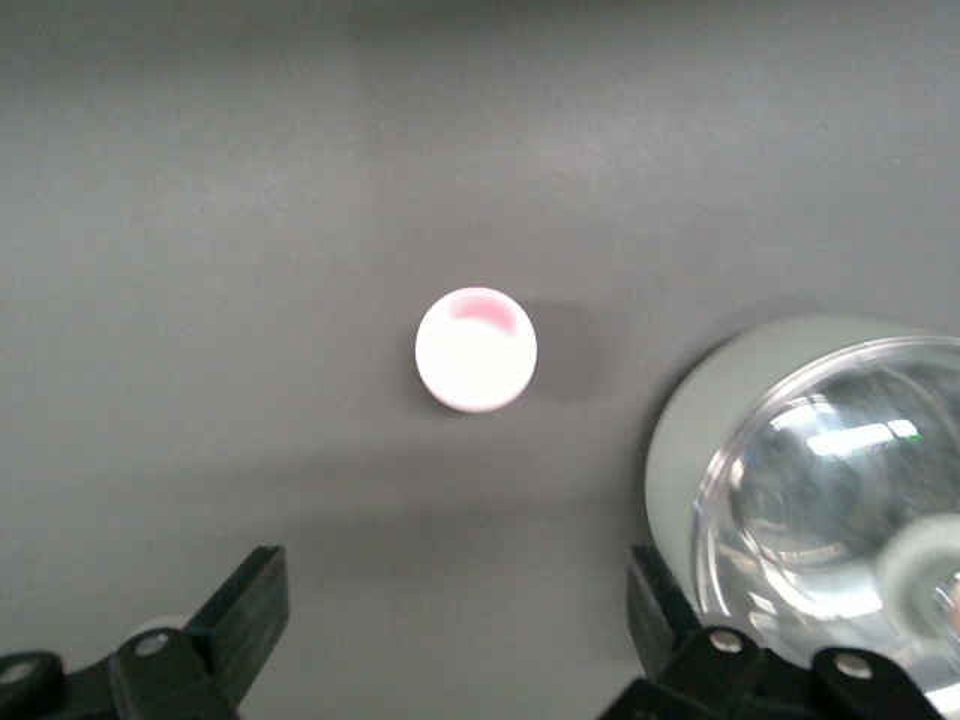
> What's the distance to the object at 704,435 from the camera position, in centimetres? Just the number.
36
> What gripper opening do I need for the object at 476,348, in centimetres? Just the number.
9
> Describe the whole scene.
A small round object, mostly bright white with a pink patch, sits on a plain grey surface. To the lower right is a larger round pale item with a clear, shiny top, partly cut off by the edge of the photo. Two black gripper fingers reach in from the bottom.
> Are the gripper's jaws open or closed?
The gripper's jaws are open.
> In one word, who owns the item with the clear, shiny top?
Unknown
